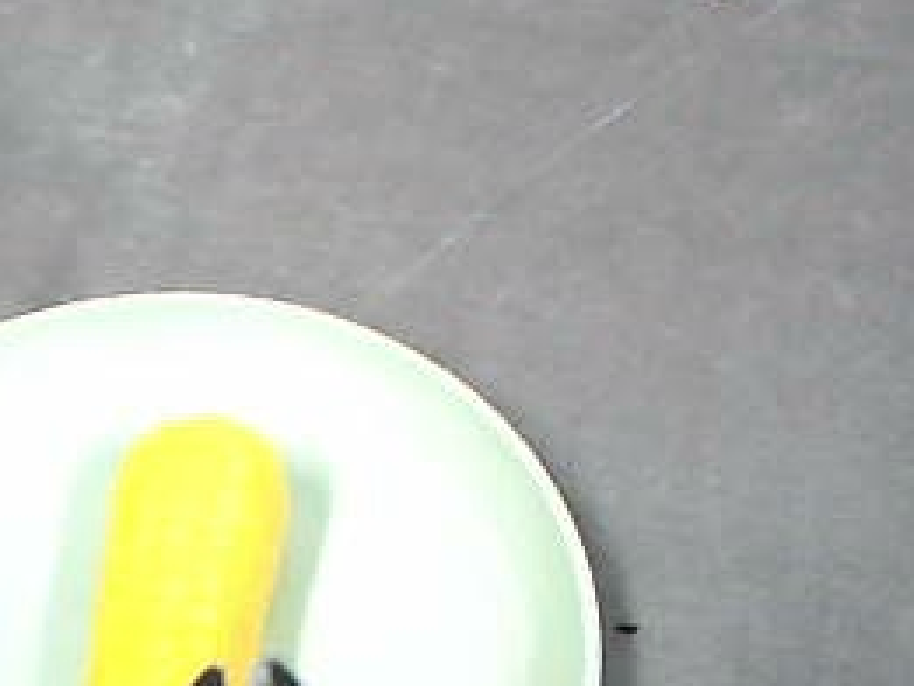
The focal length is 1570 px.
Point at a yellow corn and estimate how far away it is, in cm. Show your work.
Pixel: (197, 502)
Edge pixels: (97, 607), (260, 631)
Span in the image = √((260 − 97)² + (631 − 607)²) = 165 px
True span ≈ 3.5 cm
Distance = focal length × true span ÷ span in the image = 1570 × 3.5 ÷ 165 = 33.3 cm
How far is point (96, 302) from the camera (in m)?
0.41
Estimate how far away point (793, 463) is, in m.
0.39
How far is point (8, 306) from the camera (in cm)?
44.8
